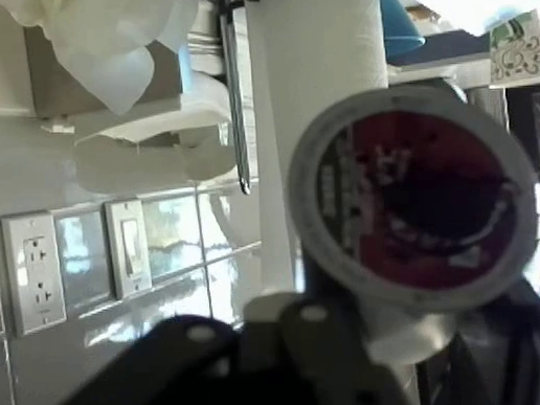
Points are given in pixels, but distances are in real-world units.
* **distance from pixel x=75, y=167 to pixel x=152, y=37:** 27.2 centimetres
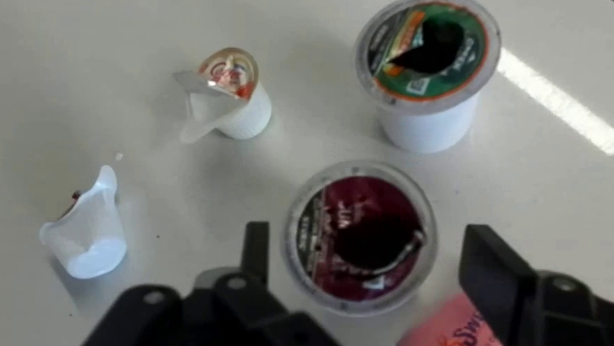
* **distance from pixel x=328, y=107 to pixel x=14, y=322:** 17.8 centimetres
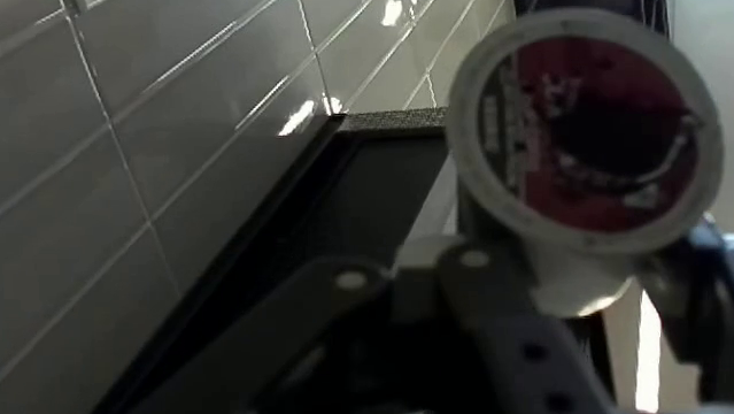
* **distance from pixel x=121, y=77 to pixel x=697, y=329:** 71.5 centimetres
